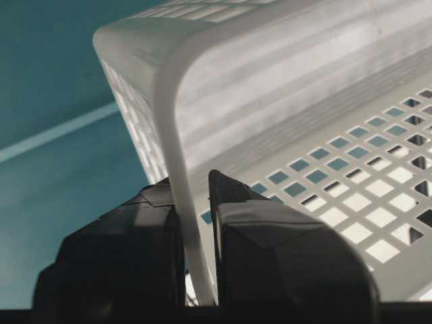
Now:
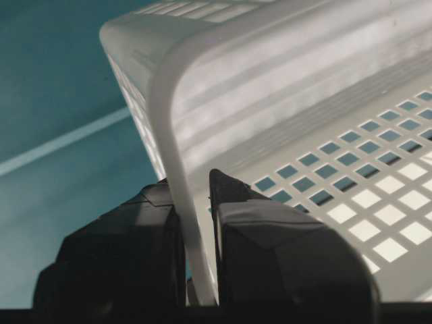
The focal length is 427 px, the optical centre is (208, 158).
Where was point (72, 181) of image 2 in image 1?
[52, 179]
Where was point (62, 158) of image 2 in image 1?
[42, 156]
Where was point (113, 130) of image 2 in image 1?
[95, 127]
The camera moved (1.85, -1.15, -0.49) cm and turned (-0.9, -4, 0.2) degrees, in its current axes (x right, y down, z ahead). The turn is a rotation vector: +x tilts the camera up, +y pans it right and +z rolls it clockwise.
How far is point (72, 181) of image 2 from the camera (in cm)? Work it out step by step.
Same point in image 1: (52, 179)
Lens distortion: small
Corrected for the turn = (52, 179) rotated by (0.9, 4, -0.2) degrees = (85, 172)
Shift in x = 85 − 72 = 13 px
Pixels from centre = 85 − 208 = -123 px
Depth = (focal length × move right − pixels from centre × move ahead) ÷ shift = (427 × 1.85 − (-123) × (-0.49)) ÷ 13 = (789.95 − 60.27) ÷ 13 = 729.68 ÷ 13 = 56.1 cm
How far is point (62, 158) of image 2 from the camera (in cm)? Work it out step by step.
Same point in image 1: (42, 156)
Lens distortion: small
Corrected for the turn = (42, 156) rotated by (0.9, 4, -0.2) degrees = (75, 150)
Shift in x = 75 − 62 = 13 px
Pixels from centre = 75 − 208 = -133 px
Depth = (focal length × move right − pixels from centre × move ahead) ÷ shift = (427 × 1.85 − (-133) × (-0.49)) ÷ 13 = (789.95 − 65.17) ÷ 13 = 724.78 ÷ 13 = 55.8 cm
